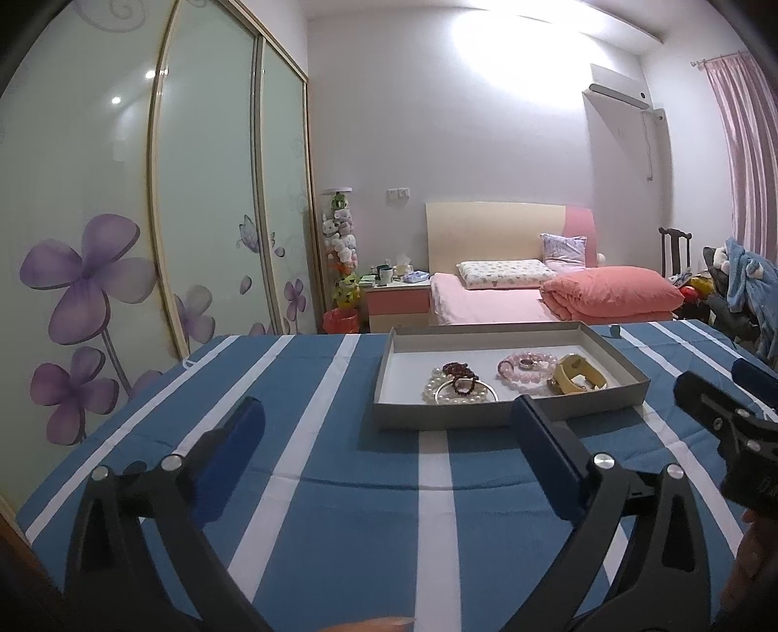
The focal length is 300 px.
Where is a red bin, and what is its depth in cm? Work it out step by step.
Pixel: (339, 321)
Edge pixels: (323, 321), (359, 321)
Span in the image = 359 - 323 = 36 px
True span ≈ 25.1 cm
Distance from the camera = focal length * true span / span in the image = 300 * 25.1 / 36 = 209.2 cm
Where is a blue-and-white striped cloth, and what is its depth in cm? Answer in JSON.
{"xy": [344, 521], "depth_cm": 18.6}
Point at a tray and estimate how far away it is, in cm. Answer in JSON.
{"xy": [414, 352], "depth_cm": 45.4}
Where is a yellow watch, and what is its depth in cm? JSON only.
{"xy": [574, 365], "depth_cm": 31.6}
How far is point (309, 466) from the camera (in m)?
0.243
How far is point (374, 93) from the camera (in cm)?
191.4
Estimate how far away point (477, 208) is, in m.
2.104
